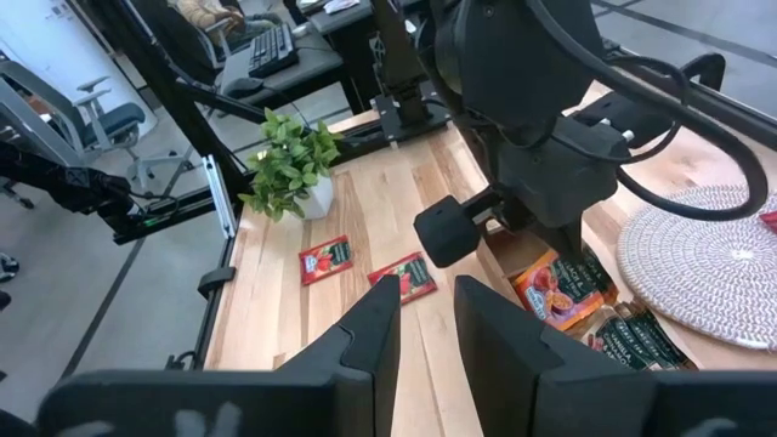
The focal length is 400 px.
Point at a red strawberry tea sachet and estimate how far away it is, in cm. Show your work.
Location: (324, 260)
Opposite edges: (299, 270), (349, 250)
Apparent span = √((349 − 299)² + (270 − 250)²) = 54 px
Physical span ≈ 7.6 cm
Depth = focal length × physical span / apparent span = 400 × 7.6 / 54 = 56.3 cm
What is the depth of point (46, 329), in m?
2.208
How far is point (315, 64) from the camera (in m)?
1.032
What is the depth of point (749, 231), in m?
0.379
